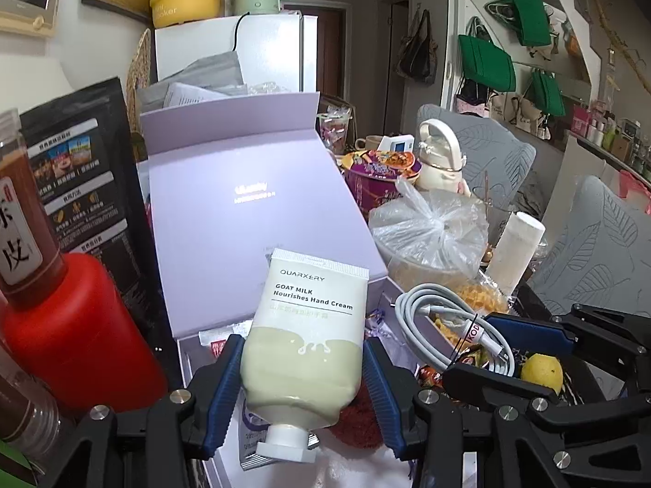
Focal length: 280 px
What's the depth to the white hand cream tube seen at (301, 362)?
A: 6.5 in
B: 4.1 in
B: 4.1 in
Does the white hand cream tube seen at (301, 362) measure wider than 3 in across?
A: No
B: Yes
A: No
